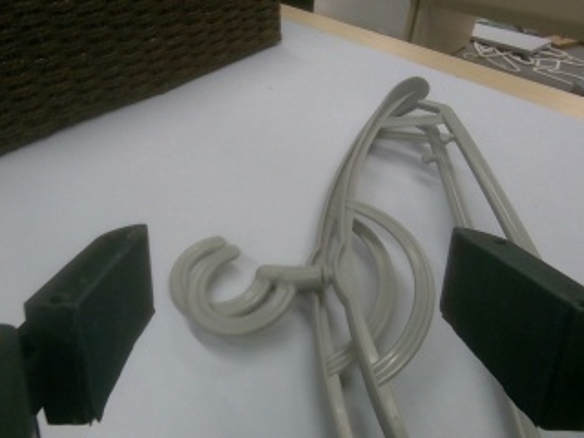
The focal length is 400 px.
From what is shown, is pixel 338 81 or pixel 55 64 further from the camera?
pixel 338 81

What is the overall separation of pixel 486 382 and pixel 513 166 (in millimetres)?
195

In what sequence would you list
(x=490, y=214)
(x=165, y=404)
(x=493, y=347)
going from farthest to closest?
(x=490, y=214) > (x=165, y=404) > (x=493, y=347)

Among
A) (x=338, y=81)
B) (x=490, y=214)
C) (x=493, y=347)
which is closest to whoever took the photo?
(x=493, y=347)

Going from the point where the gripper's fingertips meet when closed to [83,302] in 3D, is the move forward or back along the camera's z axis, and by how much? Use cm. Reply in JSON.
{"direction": "back", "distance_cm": 4.9}

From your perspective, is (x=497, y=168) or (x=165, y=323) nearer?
(x=165, y=323)

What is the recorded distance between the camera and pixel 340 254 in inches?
9.49

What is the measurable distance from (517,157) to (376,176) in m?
0.12

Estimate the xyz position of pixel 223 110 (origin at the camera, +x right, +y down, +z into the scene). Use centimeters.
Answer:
(-6.9, -10.9, 39.5)

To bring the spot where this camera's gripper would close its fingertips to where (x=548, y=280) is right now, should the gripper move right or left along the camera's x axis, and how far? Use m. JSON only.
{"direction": "right", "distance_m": 0.046}

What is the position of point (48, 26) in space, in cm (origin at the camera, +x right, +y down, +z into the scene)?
(-20.2, -16.0, 31.2)

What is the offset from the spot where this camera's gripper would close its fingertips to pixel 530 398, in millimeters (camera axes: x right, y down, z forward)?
(43, 26, -37)

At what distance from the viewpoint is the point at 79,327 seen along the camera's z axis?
6.3cm

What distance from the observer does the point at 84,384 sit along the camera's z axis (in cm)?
6.4

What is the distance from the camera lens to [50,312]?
0.06 m

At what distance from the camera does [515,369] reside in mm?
78

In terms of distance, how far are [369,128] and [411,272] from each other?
127 millimetres

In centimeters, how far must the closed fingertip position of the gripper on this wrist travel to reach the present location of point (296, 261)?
15.0

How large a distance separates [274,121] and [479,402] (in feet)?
0.92

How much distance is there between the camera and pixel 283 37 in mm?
530

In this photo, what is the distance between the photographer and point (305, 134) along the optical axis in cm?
36.7

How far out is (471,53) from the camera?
6.548 feet

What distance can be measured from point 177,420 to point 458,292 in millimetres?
155

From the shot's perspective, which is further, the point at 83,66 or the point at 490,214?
the point at 83,66

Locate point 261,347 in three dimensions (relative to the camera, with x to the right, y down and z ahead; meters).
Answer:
(-0.017, 0.070, 0.216)

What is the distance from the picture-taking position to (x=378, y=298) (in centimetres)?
23.4

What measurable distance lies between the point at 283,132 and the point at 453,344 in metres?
0.23
